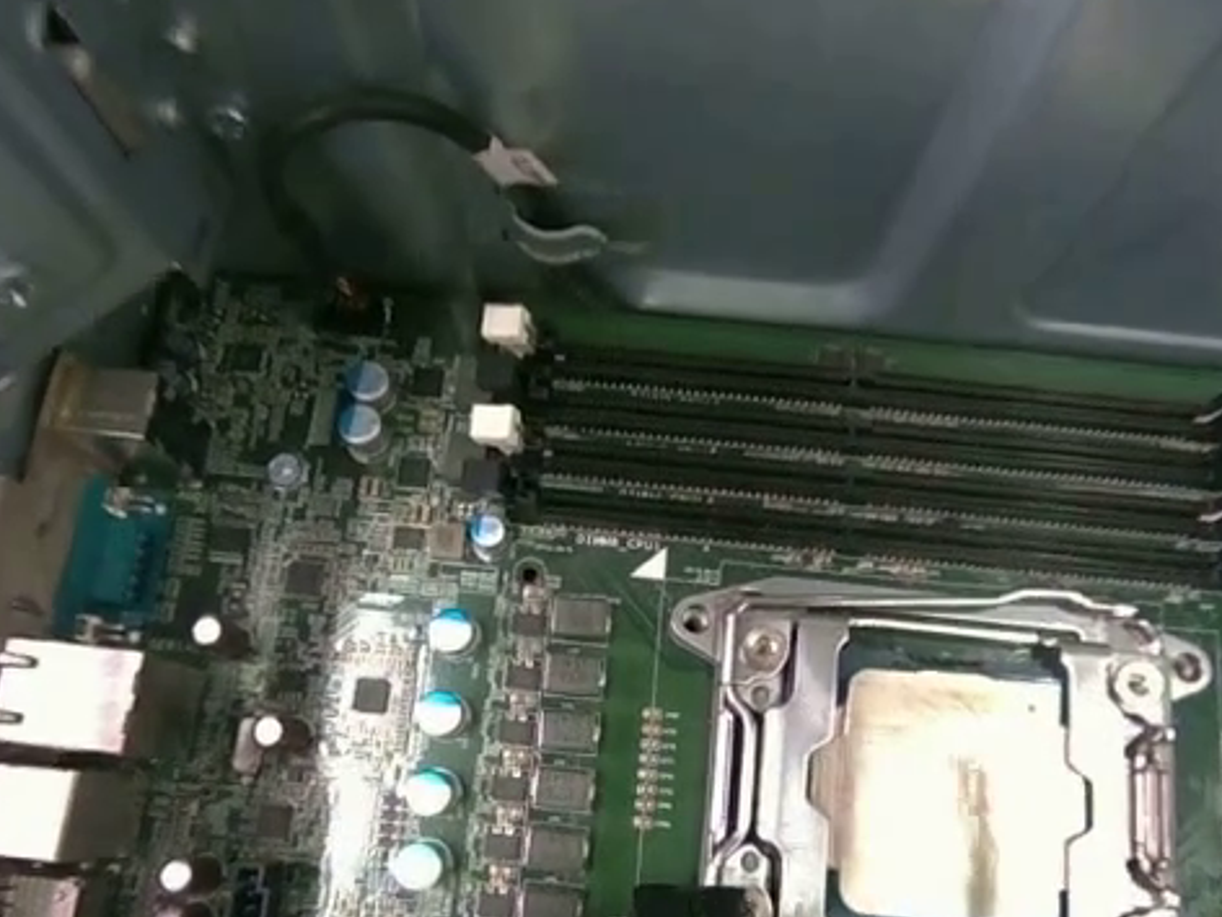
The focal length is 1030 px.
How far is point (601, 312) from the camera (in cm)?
21.0
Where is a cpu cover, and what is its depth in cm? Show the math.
Location: (762, 762)
Edges: (713, 795), (1171, 815)
Apparent size = sqrt((1171 - 713)^2 + (815 - 795)^2) = 458 px
True size ≈ 8.2 cm
Depth = focal length * true size / apparent size = 1030 * 8.2 / 458 = 18.4 cm
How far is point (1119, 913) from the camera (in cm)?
17.7
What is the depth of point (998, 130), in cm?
15.1
